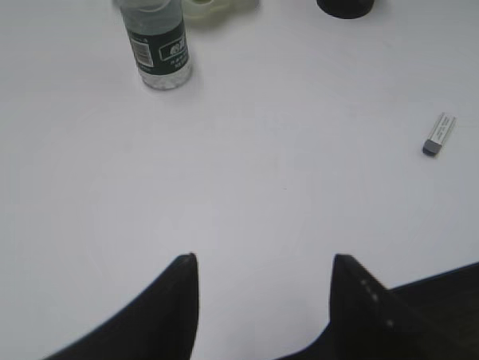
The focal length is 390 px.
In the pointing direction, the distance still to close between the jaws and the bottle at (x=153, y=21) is 29.2 cm.
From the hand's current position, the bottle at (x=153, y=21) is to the left.
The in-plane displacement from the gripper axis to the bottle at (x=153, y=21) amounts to 9.8 cm left and 7.7 cm up.
